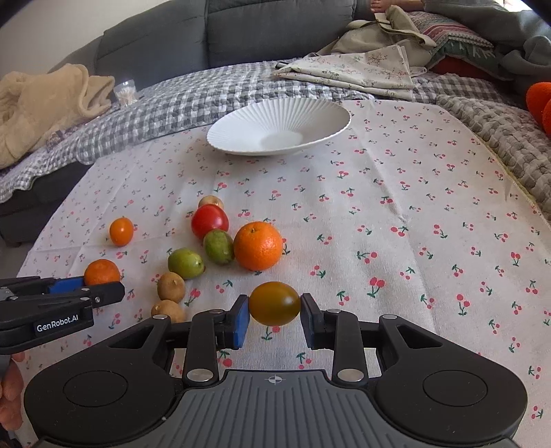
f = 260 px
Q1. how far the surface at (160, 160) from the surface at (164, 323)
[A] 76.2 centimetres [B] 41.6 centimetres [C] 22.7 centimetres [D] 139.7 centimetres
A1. B

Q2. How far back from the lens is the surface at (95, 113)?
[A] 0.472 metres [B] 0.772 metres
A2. B

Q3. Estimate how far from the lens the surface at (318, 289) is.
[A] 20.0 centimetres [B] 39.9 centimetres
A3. A

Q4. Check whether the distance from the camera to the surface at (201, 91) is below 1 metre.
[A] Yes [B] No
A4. A

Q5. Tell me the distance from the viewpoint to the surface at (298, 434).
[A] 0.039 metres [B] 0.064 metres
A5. A

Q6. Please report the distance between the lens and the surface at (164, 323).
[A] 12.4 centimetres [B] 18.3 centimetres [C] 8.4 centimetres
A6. C

